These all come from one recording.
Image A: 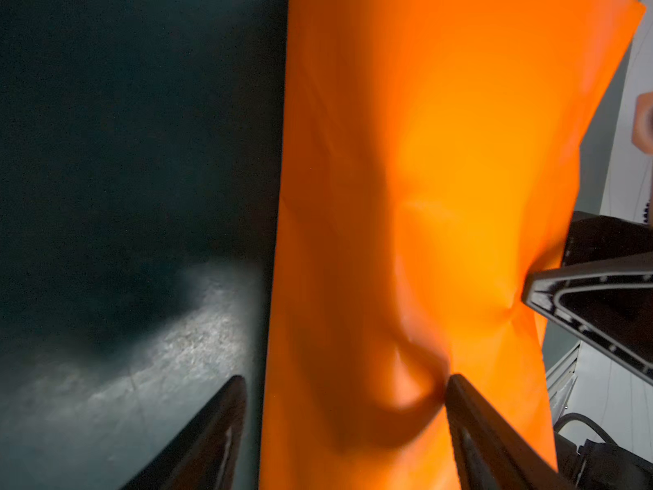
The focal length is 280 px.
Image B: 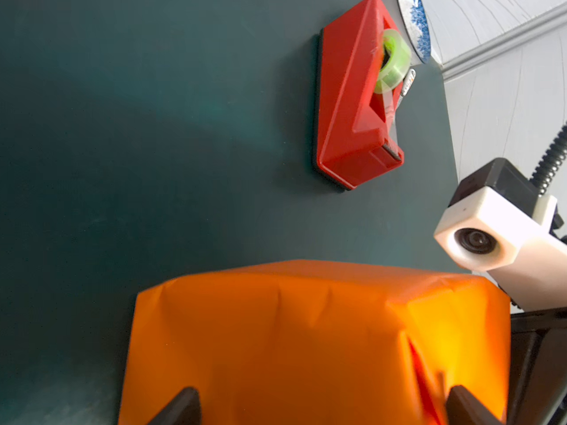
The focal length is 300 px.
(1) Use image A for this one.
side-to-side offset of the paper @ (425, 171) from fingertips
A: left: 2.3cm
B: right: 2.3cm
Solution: B
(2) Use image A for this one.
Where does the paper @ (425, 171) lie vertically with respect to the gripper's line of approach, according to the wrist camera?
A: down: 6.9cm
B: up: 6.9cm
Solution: B
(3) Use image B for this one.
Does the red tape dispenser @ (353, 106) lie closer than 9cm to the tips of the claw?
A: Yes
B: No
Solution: B
